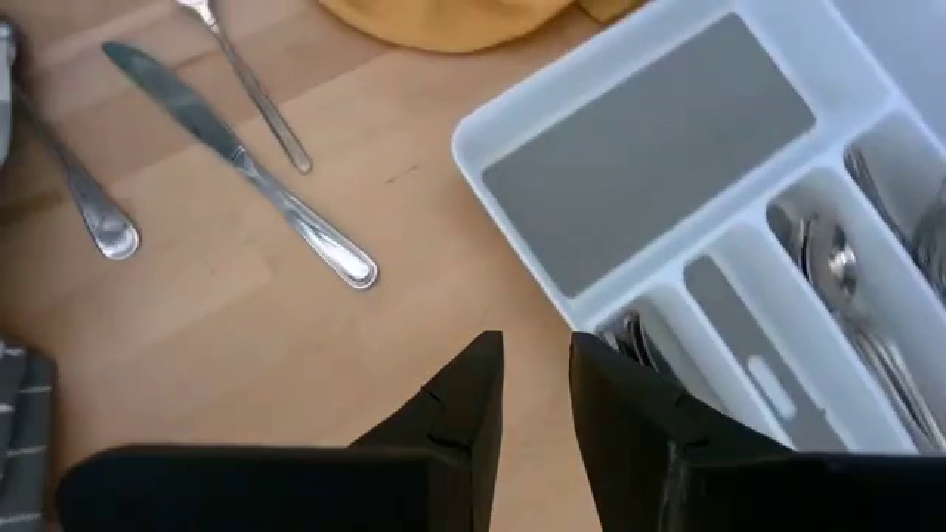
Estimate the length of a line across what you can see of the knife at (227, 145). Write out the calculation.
Physical size ≈ 21.5 cm
Endpoints: (118, 43), (373, 283)
Apparent size = sqrt((373 - 118)^2 + (283 - 43)^2) = 350 px
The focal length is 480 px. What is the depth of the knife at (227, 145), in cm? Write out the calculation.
Depth = focal length * physical size / apparent size = 480 * 21.5 / 350 = 29.5 cm
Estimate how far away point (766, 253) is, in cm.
26.3
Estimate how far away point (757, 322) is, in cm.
29.3
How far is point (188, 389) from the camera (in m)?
0.267
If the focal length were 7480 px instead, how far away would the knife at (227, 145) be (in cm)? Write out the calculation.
Depth = focal length * physical size / apparent size = 7480 * 21.5 / 350 = 459.5 cm
